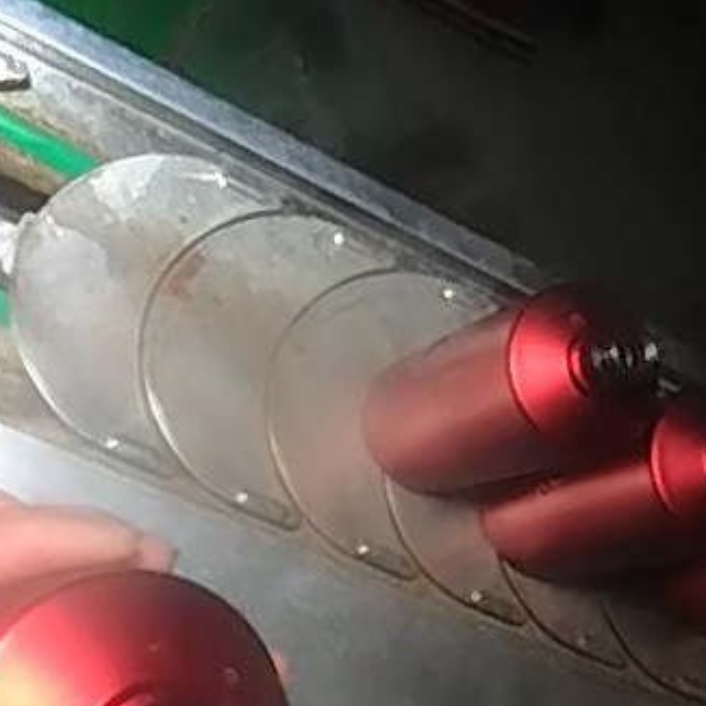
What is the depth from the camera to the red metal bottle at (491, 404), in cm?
63.7
